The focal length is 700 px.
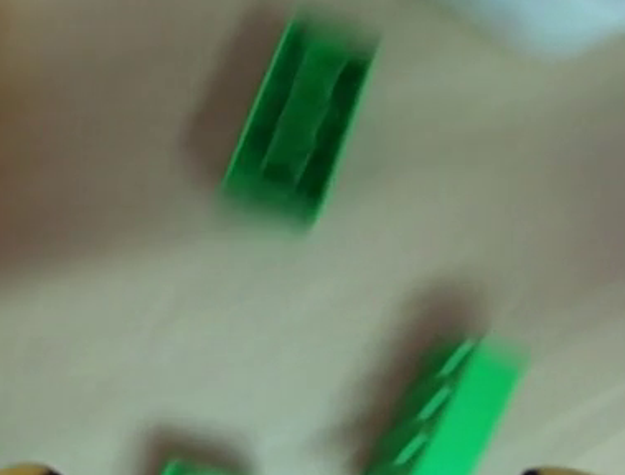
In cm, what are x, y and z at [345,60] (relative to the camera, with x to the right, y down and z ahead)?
(1.1, -5.8, 22.4)

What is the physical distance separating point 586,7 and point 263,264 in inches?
5.56

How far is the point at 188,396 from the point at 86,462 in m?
0.04

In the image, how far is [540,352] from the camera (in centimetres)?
25.0

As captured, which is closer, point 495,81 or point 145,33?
point 145,33

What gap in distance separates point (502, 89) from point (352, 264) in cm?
9.4

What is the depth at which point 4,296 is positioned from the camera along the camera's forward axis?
20.4 cm

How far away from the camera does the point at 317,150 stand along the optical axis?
0.715 ft

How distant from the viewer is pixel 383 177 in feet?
0.80

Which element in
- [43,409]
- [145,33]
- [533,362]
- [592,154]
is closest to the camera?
[43,409]

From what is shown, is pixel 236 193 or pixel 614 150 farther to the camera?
pixel 614 150

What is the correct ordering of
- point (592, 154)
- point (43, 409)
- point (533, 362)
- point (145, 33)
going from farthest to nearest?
point (592, 154)
point (533, 362)
point (145, 33)
point (43, 409)

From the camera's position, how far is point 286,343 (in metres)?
0.23

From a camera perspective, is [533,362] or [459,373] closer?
[459,373]

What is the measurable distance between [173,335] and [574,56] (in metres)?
0.20

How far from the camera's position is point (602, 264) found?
0.26m

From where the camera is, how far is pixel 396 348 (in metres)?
0.23

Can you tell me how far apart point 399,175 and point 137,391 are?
0.12 metres

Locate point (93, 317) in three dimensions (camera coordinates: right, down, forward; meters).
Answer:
(-0.069, 0.026, 0.211)

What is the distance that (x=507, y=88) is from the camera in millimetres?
262

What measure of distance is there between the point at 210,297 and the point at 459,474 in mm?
97

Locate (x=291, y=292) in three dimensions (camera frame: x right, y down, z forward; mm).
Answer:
(-7, 18, 229)

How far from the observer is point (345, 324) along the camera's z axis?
0.23 m
